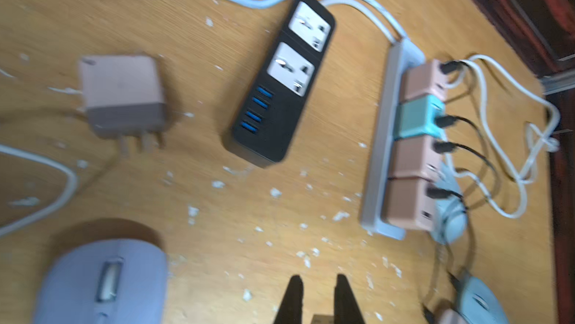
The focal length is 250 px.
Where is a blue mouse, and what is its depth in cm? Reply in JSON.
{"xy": [481, 311], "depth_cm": 31.3}
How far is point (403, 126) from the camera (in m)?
0.259
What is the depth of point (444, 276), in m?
0.330
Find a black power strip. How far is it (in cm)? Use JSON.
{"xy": [259, 134], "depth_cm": 19.1}
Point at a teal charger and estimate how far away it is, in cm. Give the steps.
Position in the image: (415, 114)
Edges: (418, 98), (419, 135)
Size in pixels = √((419 − 418)² + (135 − 98)²) = 37 px
Real size ≈ 3.7 cm
Depth = focal length × real size / size in pixels = 250 × 3.7 / 37 = 25.0 cm
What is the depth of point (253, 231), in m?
0.209
